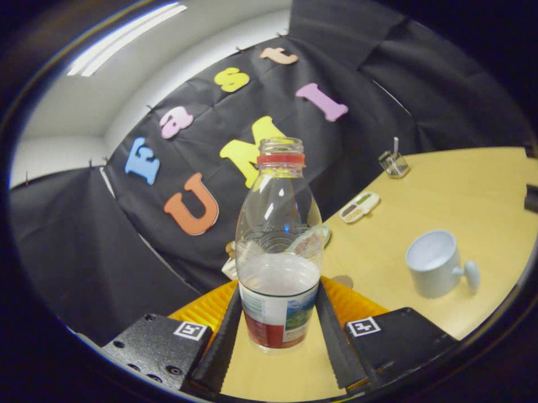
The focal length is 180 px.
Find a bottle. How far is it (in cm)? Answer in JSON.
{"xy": [279, 233], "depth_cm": 9.8}
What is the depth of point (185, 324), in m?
0.06
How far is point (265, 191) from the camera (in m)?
0.10
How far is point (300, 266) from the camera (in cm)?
9.9
